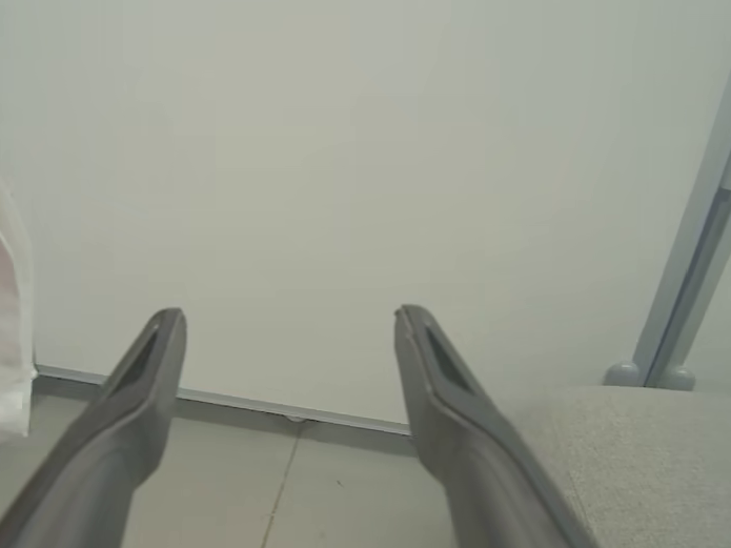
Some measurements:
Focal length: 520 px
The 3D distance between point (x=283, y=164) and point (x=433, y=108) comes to 206 mm.
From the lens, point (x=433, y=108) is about 657 mm away.
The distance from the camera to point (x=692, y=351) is 796 mm.
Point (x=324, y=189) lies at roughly 701 mm from the camera.
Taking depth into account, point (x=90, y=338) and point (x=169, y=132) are 384 mm apart.
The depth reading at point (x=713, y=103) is 660 mm.
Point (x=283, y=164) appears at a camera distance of 686 mm.
